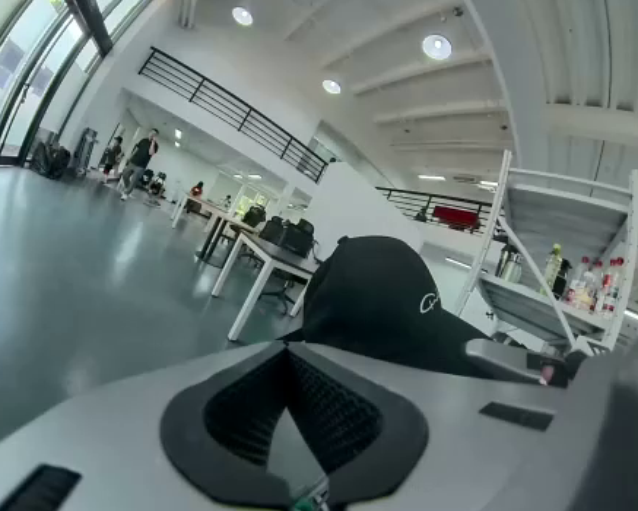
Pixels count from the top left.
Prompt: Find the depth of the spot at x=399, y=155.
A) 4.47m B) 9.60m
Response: B

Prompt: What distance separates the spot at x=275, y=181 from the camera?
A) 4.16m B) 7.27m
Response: B

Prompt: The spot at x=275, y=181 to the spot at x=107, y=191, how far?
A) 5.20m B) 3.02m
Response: A

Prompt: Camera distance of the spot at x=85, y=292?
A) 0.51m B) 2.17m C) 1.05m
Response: C

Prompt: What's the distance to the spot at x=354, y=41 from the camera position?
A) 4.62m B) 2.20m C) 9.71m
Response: A

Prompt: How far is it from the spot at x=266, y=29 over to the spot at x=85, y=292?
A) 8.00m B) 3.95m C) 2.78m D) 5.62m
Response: A

